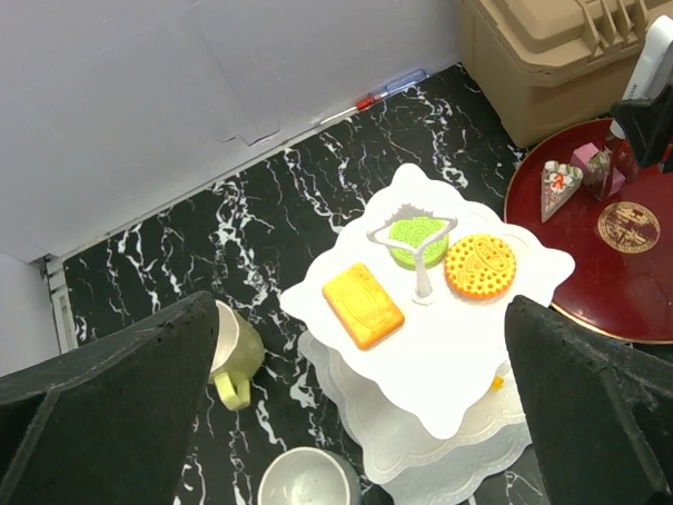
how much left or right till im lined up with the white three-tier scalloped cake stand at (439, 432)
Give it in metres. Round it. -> 0.04 metres right to line up with the white three-tier scalloped cake stand at (439, 432).
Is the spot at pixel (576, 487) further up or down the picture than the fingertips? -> In the picture, the spot at pixel (576, 487) appears further down.
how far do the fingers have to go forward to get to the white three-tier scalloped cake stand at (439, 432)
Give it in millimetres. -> Around 12 millimetres to go.
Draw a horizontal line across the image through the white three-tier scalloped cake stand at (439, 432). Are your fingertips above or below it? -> In the image, the fingertips are above the white three-tier scalloped cake stand at (439, 432).
